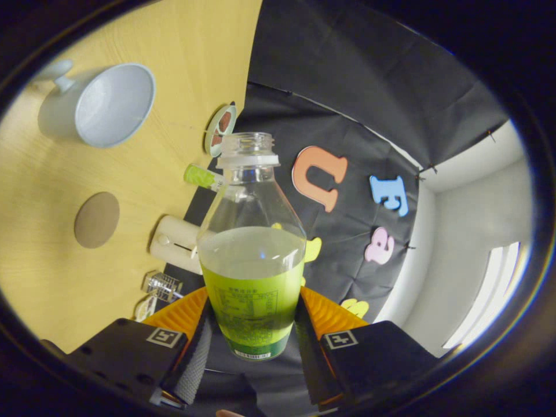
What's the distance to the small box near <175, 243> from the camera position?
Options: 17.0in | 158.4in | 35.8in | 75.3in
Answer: 17.0in
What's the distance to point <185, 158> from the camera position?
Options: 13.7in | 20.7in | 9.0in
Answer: 20.7in
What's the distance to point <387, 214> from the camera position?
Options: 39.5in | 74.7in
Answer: 39.5in
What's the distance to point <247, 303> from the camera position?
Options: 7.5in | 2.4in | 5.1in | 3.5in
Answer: 3.5in
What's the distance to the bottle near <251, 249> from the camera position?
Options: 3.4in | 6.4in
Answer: 3.4in
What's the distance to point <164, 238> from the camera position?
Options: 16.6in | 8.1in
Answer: 16.6in
